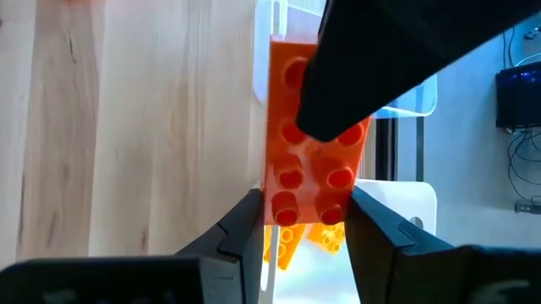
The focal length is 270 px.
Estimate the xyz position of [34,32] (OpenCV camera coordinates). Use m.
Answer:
(-0.189, -0.094, 0.212)

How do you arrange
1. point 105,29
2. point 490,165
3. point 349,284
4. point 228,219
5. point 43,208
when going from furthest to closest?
point 490,165
point 349,284
point 105,29
point 43,208
point 228,219

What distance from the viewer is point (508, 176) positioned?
247.1cm

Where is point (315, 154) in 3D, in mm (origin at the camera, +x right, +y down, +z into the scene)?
(13, 1, 87)

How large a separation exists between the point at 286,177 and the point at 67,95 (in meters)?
0.225

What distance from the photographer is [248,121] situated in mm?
299

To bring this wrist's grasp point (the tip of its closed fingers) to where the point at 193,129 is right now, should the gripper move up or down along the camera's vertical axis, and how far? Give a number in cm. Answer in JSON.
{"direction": "up", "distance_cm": 4.1}

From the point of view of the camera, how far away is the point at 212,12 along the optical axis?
28.3cm

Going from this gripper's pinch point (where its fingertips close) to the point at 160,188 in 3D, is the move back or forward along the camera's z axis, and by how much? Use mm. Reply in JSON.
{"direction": "forward", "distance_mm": 142}

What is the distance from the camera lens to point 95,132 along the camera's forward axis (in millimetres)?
229

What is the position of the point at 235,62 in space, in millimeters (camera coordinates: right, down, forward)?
(-43, -96, 294)

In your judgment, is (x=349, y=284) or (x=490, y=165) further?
(x=490, y=165)

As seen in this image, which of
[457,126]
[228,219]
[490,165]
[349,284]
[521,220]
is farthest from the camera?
[521,220]

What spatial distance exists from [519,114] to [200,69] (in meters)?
2.818

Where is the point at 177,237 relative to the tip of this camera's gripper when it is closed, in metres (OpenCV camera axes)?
(-0.103, 0.062, 0.147)

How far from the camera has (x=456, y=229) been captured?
209.4cm

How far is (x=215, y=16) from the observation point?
284 millimetres

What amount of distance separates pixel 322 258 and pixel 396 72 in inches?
12.30

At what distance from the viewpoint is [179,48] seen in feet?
0.870

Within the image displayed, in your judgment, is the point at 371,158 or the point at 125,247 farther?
the point at 371,158

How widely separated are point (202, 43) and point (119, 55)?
77 millimetres

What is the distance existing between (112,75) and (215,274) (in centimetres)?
24.6

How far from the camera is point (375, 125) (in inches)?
15.63

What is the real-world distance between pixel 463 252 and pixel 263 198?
6.4cm

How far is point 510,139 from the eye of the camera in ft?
8.301

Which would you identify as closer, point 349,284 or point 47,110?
point 47,110

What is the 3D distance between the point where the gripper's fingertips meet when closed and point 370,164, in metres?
0.304
